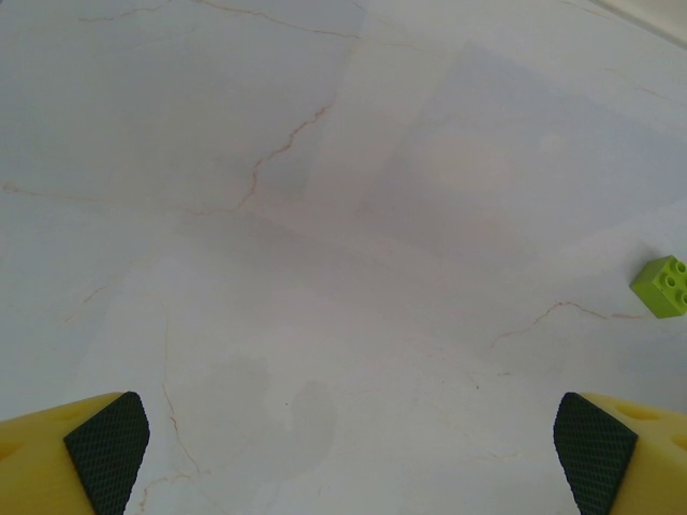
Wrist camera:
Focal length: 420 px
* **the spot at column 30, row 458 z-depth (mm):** 63
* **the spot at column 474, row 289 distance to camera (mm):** 273
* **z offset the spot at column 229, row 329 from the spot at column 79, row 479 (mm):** 159
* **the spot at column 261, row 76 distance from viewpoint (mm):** 280
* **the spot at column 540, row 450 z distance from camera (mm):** 255
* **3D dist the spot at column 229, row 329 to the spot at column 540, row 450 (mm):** 200
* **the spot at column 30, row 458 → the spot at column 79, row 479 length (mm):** 12
